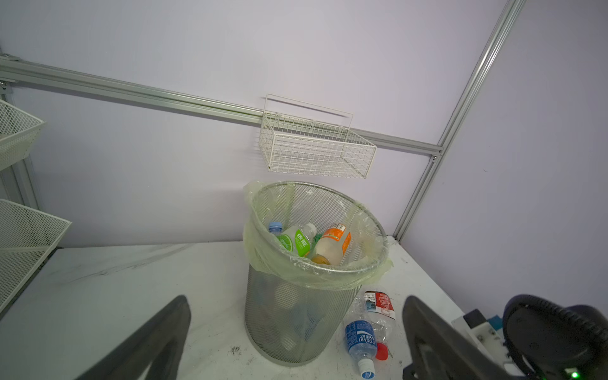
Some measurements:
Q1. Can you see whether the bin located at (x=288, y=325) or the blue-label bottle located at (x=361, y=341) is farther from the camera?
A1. The blue-label bottle

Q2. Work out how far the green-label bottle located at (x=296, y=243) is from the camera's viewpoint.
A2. Around 41.3cm

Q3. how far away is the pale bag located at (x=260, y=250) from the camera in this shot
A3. Around 33.7cm

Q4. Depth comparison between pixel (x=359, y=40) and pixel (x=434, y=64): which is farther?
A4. Pixel (x=434, y=64)

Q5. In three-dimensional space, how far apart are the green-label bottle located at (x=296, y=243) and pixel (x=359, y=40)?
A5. Around 50.6cm

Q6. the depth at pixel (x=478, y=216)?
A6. Around 71.5cm

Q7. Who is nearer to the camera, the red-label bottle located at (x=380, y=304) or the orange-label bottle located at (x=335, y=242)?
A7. The orange-label bottle

